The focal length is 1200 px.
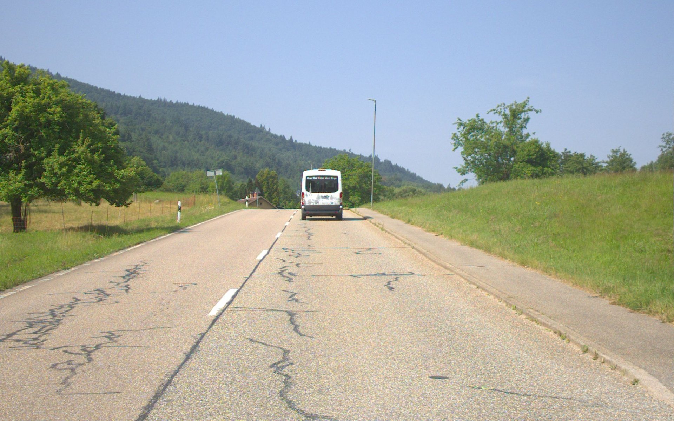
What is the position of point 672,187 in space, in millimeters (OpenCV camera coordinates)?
(8993, -503, 32081)

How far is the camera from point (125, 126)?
4249 centimetres

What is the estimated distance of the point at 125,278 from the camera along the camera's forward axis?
22.1 metres

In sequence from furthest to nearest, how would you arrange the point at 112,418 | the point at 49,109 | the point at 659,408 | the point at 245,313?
1. the point at 49,109
2. the point at 245,313
3. the point at 659,408
4. the point at 112,418

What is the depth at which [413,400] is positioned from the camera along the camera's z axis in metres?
8.92

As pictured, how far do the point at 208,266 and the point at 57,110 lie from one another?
61.1 ft

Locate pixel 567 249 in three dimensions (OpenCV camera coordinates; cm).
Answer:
(490, 91, 2531)

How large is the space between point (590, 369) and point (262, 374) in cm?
291

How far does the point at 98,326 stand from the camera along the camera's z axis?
46.3 feet

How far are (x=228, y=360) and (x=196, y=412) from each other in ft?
7.79

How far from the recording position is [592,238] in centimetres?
2599

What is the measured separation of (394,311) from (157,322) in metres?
3.14

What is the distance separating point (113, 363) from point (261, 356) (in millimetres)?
1362

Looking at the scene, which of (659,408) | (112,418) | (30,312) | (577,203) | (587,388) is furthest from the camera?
(577,203)

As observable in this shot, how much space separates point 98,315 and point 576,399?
803 cm

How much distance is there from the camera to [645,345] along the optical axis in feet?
38.8

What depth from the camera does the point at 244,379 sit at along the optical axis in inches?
390

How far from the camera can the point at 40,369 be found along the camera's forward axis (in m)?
10.7

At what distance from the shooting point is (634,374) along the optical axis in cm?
993

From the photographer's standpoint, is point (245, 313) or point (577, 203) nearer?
point (245, 313)

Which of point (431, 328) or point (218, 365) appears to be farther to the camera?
point (431, 328)

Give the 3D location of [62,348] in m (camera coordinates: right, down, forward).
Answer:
(-2.78, 1.44, 12.28)

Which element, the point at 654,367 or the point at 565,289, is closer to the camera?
the point at 654,367
